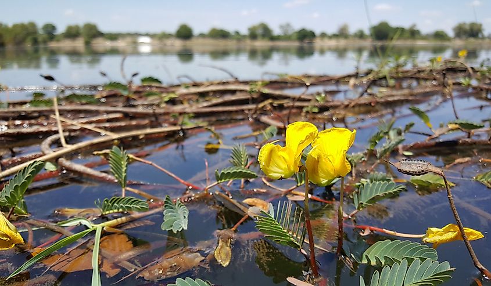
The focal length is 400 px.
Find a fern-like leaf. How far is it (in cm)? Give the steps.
Pixel: (397, 252)
Endpoints: (363, 254), (436, 250)
Span in the image = sqrt((436 - 363)**2 + (254 - 250)**2) = 73 px
Physical span ~ 3.8 cm
Depth = focal length * physical span / span in the image = 400 * 3.8 / 73 = 20.8 cm
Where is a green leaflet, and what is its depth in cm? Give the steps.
Pixel: (51, 250)
Endpoints: (7, 277), (94, 227)
Span in the image = sqrt((94 - 7)**2 + (277 - 227)**2) = 100 px
Physical span ~ 5.2 cm
Depth = focal length * physical span / span in the image = 400 * 5.2 / 100 = 20.8 cm
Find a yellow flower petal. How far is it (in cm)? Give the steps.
Pixel: (449, 234)
Endpoints: (423, 236), (481, 233)
Span in the image = sqrt((481 - 423)**2 + (236 - 233)**2) = 58 px
Physical span ~ 3.2 cm
Depth = focal length * physical span / span in the image = 400 * 3.2 / 58 = 22.1 cm
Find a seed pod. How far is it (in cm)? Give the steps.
Pixel: (414, 166)
Endpoints: (389, 162), (434, 167)
Span in the image = sqrt((434 - 389)**2 + (167 - 162)**2) = 45 px
Physical span ~ 2.1 cm
Depth = focal length * physical span / span in the image = 400 * 2.1 / 45 = 18.7 cm
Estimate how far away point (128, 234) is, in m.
0.271
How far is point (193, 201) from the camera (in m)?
0.320
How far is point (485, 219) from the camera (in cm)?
27.9
